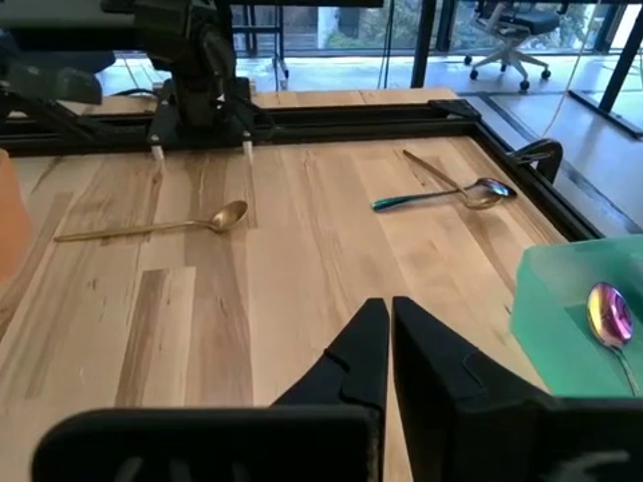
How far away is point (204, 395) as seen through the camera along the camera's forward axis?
11.56 inches

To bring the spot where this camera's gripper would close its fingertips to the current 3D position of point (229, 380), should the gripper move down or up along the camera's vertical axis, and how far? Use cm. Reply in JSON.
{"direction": "down", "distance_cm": 7.7}

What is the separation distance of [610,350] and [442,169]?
11.21 inches

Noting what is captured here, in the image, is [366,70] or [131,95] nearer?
[131,95]

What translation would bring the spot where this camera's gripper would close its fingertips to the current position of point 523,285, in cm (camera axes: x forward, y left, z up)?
(20.4, -13.2, -1.4)

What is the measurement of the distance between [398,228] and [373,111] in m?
0.26

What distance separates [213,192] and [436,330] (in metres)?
0.43

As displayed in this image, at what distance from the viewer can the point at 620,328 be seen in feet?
1.04

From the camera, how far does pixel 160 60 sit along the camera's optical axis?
0.50 m

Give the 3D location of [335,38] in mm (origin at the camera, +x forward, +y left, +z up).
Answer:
(3407, -114, 1589)

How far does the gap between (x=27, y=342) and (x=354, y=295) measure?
246mm

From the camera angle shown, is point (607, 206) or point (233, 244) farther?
point (607, 206)

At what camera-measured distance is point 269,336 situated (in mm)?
333

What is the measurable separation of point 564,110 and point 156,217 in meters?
3.21

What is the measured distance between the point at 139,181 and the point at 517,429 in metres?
0.51

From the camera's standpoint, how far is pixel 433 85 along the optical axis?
319.6 centimetres

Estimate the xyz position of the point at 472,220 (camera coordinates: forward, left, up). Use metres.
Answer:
(0.453, -0.160, 0.022)

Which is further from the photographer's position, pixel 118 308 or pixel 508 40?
pixel 508 40

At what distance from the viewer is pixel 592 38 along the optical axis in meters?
3.48

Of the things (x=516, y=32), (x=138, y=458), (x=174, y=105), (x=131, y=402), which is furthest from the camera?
(x=516, y=32)

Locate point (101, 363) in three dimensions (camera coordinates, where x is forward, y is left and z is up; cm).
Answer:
(31.3, 15.4, -8.6)

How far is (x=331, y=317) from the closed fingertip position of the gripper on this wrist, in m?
0.24

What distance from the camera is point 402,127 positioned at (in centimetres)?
59.7

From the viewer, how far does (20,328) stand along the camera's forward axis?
0.34 meters

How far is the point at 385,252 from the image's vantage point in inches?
16.16

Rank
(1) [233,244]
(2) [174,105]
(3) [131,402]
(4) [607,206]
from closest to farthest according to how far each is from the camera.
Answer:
(3) [131,402], (1) [233,244], (2) [174,105], (4) [607,206]

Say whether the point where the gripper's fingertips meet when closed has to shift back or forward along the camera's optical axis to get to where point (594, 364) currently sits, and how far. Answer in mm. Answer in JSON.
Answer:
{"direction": "forward", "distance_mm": 134}
